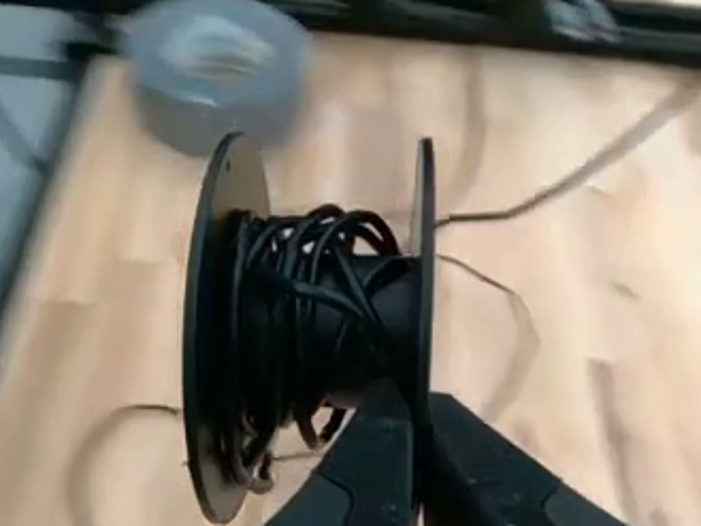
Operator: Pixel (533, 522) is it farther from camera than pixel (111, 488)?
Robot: No.
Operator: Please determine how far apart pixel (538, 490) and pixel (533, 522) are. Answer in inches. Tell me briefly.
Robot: Close to 0.3 in.
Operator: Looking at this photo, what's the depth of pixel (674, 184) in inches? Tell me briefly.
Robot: About 21.7 in.
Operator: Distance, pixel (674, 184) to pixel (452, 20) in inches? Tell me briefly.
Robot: ~9.4 in
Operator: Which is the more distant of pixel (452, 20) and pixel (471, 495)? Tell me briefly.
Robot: That would be pixel (452, 20).
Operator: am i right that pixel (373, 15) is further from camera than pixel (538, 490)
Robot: Yes.
